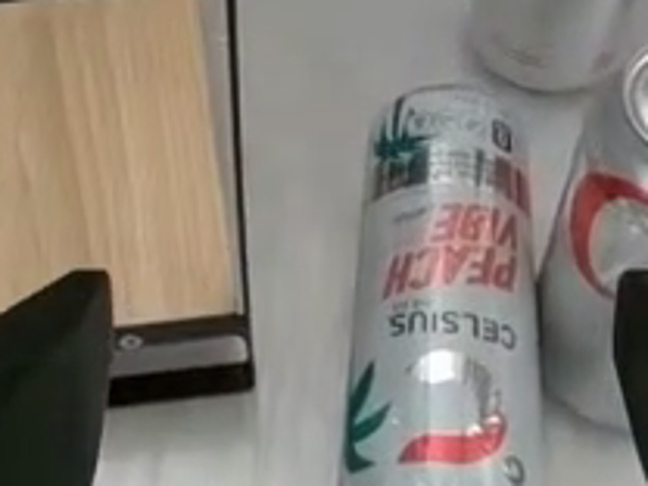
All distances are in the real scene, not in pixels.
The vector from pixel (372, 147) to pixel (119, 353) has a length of 11.1 cm.
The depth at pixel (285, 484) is 31.8 cm.
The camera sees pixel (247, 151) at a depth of 39.7 cm.
